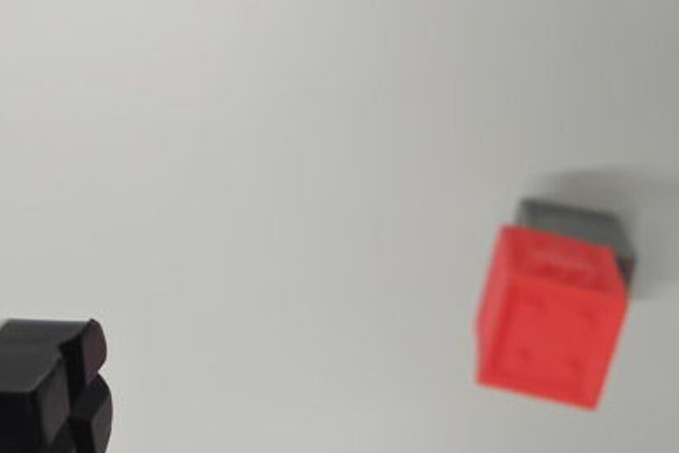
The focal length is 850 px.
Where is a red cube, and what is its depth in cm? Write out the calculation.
Position in the image: (556, 298)
Opposite edges: (531, 394), (570, 239)
Size in the image = sqrt((570 - 531)^2 + (394 - 239)^2) = 160 px
Real size: about 7.4 cm
Distance = focal length * real size / size in the image = 850 * 7.4 / 160 = 39.3 cm
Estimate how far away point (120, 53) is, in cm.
43.1
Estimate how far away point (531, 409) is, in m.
0.498
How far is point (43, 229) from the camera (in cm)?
45.7
